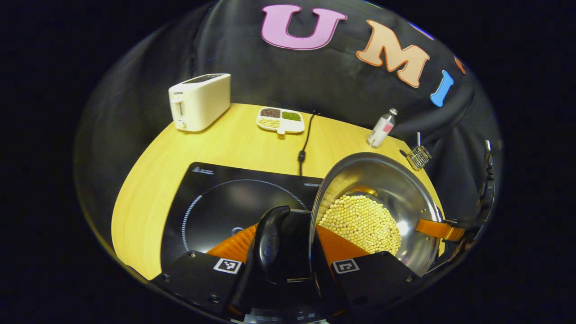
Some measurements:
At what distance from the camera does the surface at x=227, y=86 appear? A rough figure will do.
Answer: 395 millimetres
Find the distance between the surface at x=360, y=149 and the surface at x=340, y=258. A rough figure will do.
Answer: 473 millimetres
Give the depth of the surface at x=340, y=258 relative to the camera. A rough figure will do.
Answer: 69 millimetres
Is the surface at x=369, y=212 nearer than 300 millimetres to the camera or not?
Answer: Yes
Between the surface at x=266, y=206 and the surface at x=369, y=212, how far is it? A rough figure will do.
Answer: 163 millimetres
